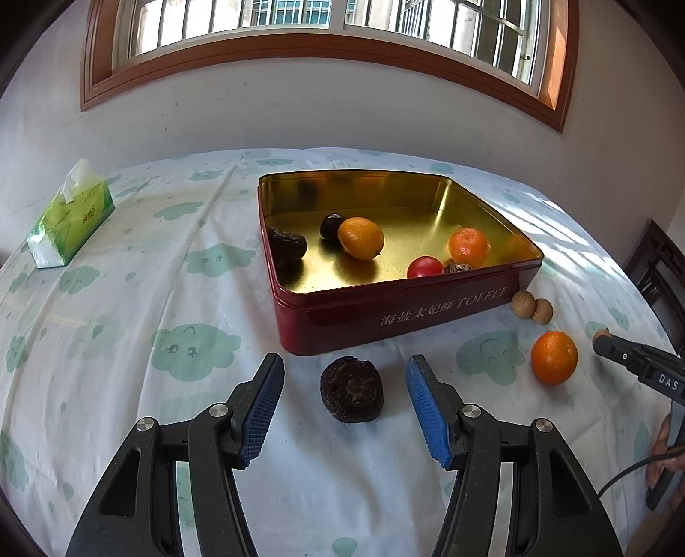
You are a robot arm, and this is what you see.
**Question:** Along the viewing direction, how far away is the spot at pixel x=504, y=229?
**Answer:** 23.3 cm

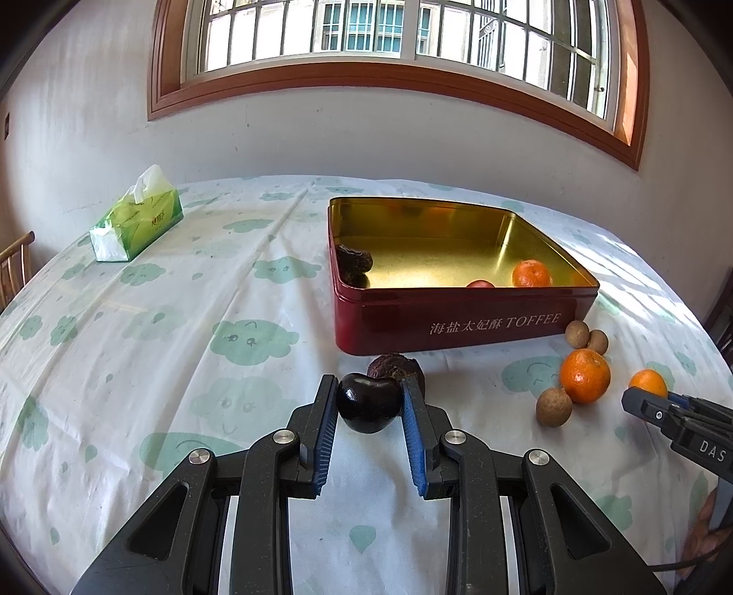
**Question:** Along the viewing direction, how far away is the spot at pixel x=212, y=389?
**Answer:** 15.0 cm

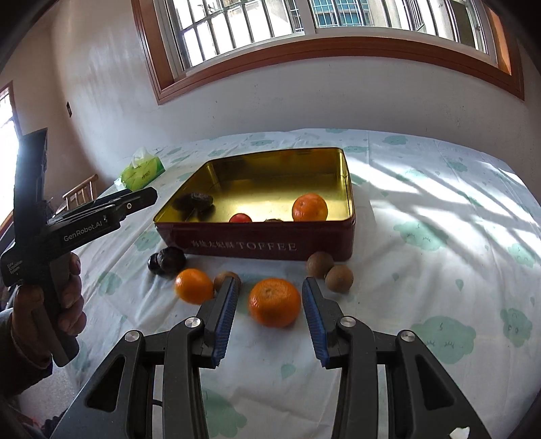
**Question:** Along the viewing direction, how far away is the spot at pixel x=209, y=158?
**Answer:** 51.3 cm

